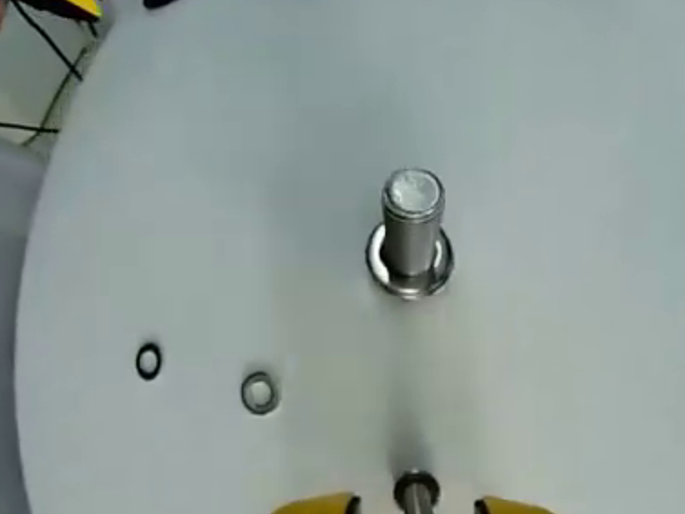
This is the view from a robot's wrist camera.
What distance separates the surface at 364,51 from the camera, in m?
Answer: That's 0.237 metres.
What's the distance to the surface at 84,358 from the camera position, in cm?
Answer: Estimated at 18.7 centimetres.
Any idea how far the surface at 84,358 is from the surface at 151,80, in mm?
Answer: About 217 millimetres.
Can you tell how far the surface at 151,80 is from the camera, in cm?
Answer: Roughly 26.8 centimetres.
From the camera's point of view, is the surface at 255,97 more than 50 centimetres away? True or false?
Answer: false
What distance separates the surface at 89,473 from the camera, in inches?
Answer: Approximately 6.4 inches.
